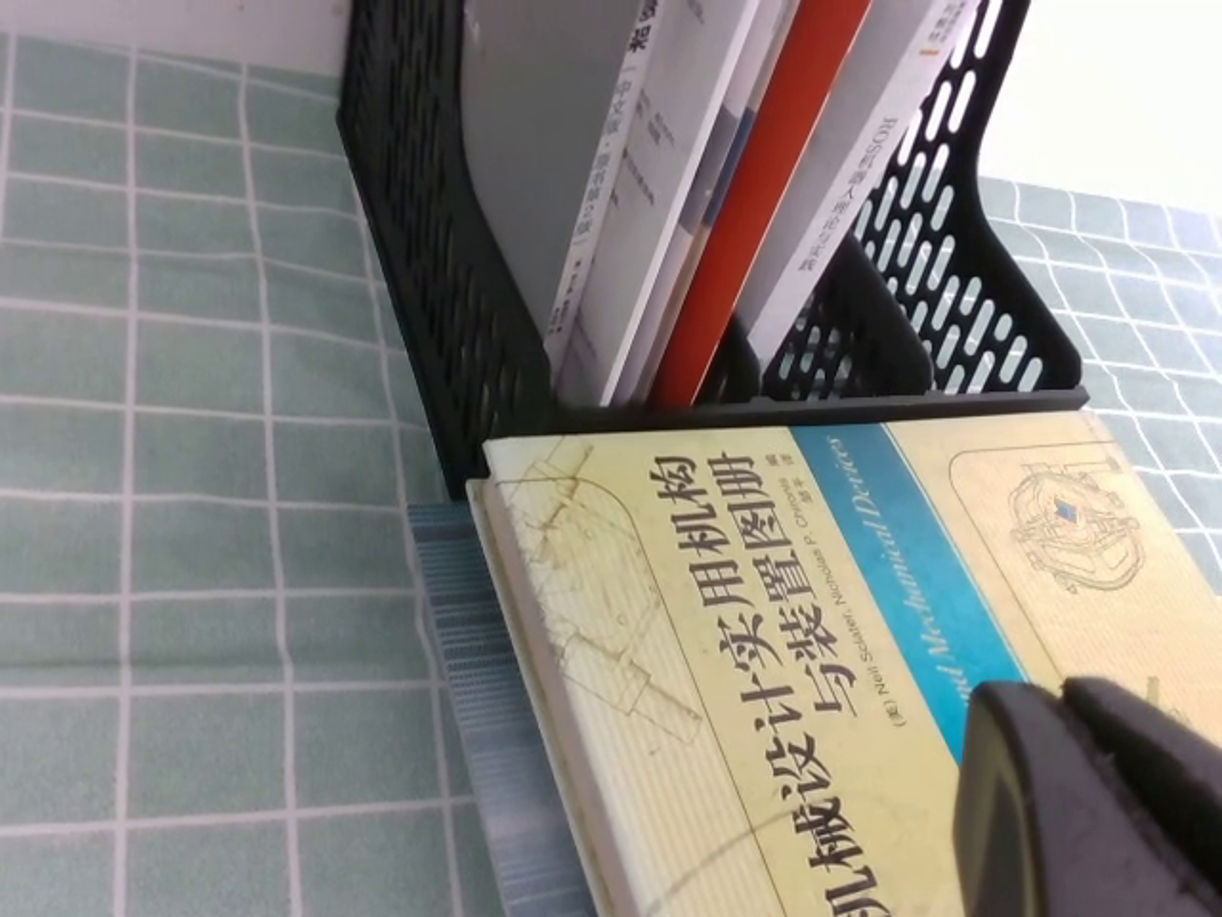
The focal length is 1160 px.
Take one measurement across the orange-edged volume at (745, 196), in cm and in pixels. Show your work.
Physical size: about 1.6 cm
Edge pixels: (729, 189), (776, 210)
Apparent size = sqrt((776 - 729)^2 + (210 - 189)^2) = 51 px
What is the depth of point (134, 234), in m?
0.498
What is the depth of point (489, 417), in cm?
42.9
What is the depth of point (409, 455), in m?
0.475
